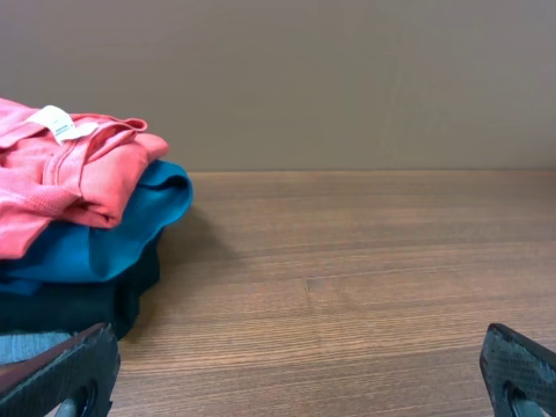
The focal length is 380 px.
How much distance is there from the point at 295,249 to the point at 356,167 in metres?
0.27

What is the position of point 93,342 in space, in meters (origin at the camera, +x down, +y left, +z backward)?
(0.030, 0.042, -0.088)

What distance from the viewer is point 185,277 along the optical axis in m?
0.39

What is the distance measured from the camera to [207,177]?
60.0cm

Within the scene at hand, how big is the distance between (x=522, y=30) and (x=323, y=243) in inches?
18.46

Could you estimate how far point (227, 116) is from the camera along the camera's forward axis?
58.3 cm

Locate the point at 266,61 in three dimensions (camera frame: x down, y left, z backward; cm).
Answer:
(-21.3, 1.5, -54.7)

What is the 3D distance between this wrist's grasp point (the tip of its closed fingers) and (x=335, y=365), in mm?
227

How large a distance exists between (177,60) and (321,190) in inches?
10.91

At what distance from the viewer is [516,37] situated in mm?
560

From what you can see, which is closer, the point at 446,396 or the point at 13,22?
the point at 446,396

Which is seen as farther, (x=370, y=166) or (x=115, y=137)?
(x=370, y=166)

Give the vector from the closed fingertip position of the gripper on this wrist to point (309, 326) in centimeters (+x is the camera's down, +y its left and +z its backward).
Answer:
(7.1, -2.3, -24.0)

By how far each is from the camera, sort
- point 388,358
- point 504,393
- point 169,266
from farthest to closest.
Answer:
point 169,266, point 388,358, point 504,393

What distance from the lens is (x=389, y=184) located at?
0.60 metres

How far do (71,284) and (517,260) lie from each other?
46.0cm

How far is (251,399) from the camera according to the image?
272 mm

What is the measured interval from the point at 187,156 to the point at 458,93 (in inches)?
17.84

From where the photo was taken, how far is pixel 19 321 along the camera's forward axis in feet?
0.88

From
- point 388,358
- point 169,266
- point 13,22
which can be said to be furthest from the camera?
point 13,22

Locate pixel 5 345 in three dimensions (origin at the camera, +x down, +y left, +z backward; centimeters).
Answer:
(9.9, 19.5, -28.1)

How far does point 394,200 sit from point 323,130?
0.16 meters

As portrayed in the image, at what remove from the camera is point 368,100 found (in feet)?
1.94

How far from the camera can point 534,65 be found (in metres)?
0.58

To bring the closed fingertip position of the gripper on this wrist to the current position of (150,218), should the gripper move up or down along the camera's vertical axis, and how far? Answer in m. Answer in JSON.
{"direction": "up", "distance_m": 0.025}

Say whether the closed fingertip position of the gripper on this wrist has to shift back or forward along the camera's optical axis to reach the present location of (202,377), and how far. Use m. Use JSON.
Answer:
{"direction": "forward", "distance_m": 0.193}
